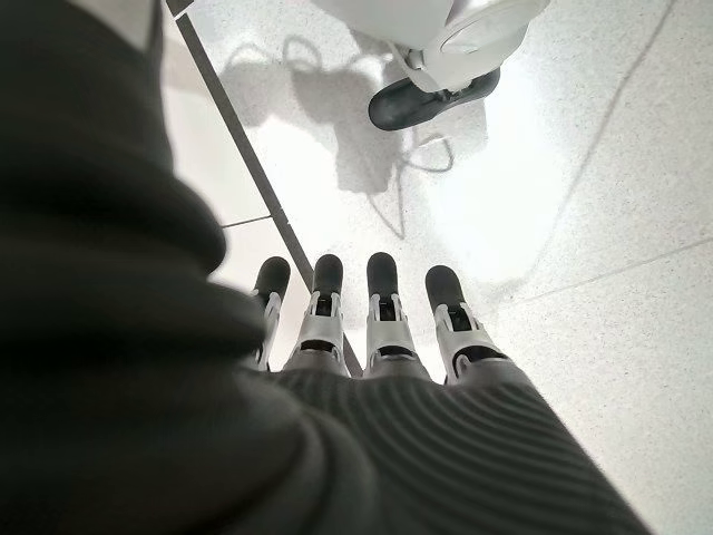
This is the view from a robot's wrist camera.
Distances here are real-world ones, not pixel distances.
* **distance between the spot at pixel (309, 109) and the spot at pixel (273, 217):** 18 centimeters
* **nearer of the spot at pixel (273, 217) and the spot at pixel (188, 155):** the spot at pixel (188, 155)
* **camera-to-spot at pixel (468, 155) distance:** 47 centimeters
* **distance from the spot at pixel (575, 321) to the spot at pixel (391, 215):** 30 centimeters
* **the spot at pixel (391, 215) camera range:** 50 centimeters
